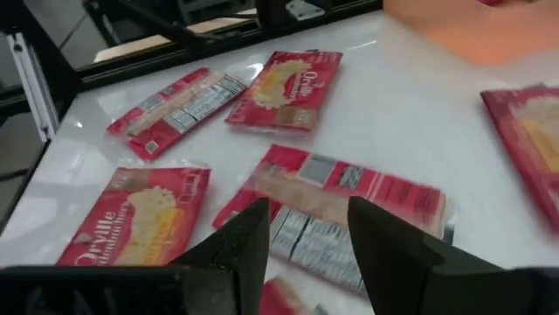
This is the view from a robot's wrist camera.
lateral gap to the red popcorn bag near [134, 231]: left 5.2 in
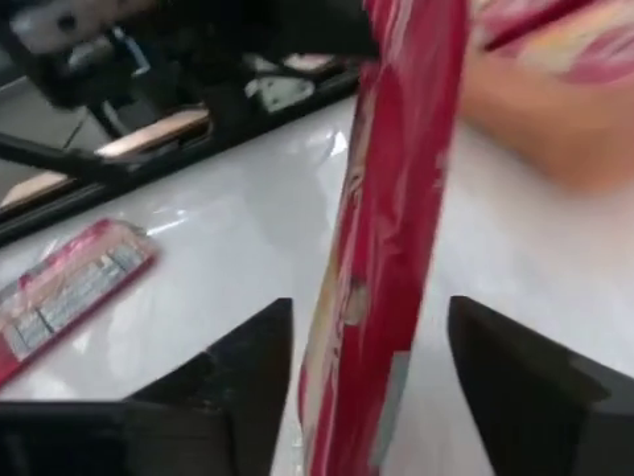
lateral gap to the packet near [57, 292]: left 8.4 in
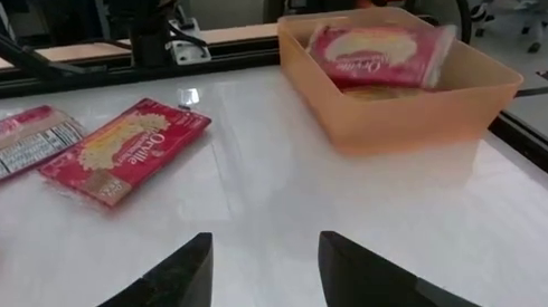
lateral gap to the red popcorn bag near [102, 169]: left 5.3 in
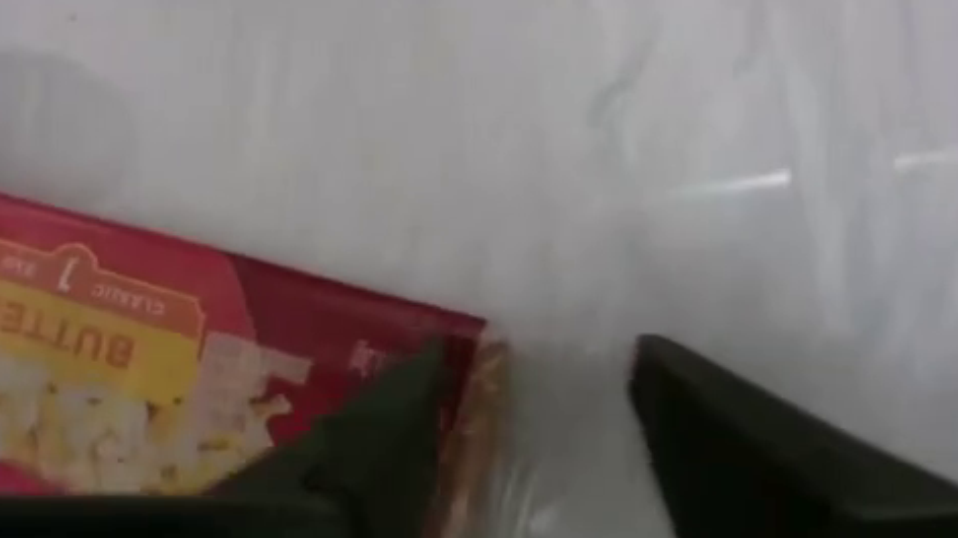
lateral gap to the packet: left 3.0 in
